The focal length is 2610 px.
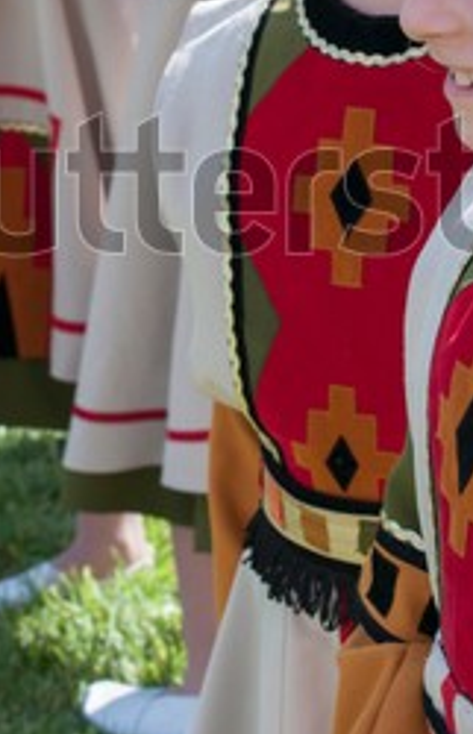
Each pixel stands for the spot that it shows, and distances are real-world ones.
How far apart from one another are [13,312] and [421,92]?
1.92 meters

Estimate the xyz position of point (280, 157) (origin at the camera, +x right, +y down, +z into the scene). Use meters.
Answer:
(0.04, -0.20, 2.42)

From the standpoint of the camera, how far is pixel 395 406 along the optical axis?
236cm

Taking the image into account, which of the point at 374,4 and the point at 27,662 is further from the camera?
the point at 27,662

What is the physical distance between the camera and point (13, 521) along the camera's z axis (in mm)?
4463

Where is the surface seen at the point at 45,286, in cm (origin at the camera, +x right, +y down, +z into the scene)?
(-31, -13, 422)

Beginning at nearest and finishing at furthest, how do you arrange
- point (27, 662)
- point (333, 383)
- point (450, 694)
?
point (450, 694) < point (333, 383) < point (27, 662)

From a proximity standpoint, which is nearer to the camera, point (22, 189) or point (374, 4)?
point (374, 4)

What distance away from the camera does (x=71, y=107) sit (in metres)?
4.03

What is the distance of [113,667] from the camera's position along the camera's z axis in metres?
3.96

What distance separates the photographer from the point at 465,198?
6.64ft

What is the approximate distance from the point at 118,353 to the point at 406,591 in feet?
5.75

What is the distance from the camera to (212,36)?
250 cm

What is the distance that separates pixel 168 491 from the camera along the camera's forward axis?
144 inches

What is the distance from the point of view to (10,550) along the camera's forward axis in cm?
439

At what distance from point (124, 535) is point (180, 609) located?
218mm

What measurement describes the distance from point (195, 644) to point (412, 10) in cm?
201

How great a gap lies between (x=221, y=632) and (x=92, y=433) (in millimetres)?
1239

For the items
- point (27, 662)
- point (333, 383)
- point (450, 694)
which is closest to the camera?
point (450, 694)

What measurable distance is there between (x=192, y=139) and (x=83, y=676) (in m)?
1.61

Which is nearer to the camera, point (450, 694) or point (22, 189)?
point (450, 694)

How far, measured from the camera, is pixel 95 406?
369 centimetres

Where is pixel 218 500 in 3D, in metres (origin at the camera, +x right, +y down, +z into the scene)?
(-0.02, 0.13, 2.61)
